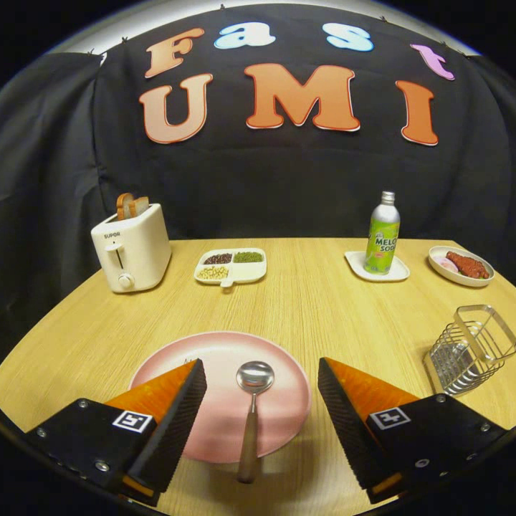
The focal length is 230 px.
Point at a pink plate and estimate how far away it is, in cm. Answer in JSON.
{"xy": [225, 348], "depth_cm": 29.5}
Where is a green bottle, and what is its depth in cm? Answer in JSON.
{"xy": [385, 217], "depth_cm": 39.8}
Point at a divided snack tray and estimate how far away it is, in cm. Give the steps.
Location: (244, 273)
Edges: (195, 269), (266, 265)
Span in the image = √((266 - 195)² + (269 - 265)²) = 71 px
Actual span ≈ 15.7 cm
Distance = focal length · actual span / span in the image = 230 · 15.7 / 71 = 50.9 cm
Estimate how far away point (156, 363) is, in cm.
24.9
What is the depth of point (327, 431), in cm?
17.7
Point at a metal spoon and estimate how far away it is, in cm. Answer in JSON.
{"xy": [254, 373], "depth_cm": 24.5}
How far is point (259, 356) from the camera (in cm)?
27.9
